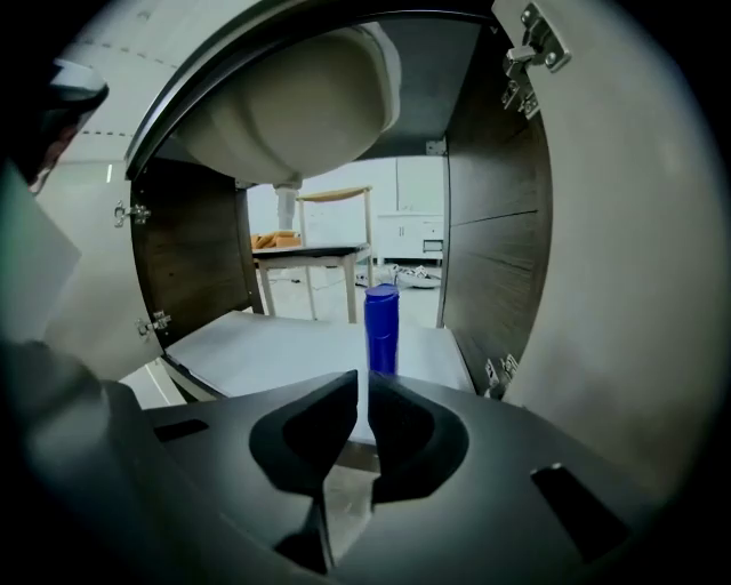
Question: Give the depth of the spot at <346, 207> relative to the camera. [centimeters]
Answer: 280.6 cm.

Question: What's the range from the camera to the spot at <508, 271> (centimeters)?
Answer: I'd estimate 15.9 cm.

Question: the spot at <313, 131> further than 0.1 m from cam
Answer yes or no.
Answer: yes

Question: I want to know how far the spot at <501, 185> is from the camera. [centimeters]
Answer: Maybe 15.2 cm.

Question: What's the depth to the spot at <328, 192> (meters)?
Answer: It's about 0.753 m away.

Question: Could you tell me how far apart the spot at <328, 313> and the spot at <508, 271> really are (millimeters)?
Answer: Roughly 1014 mm.

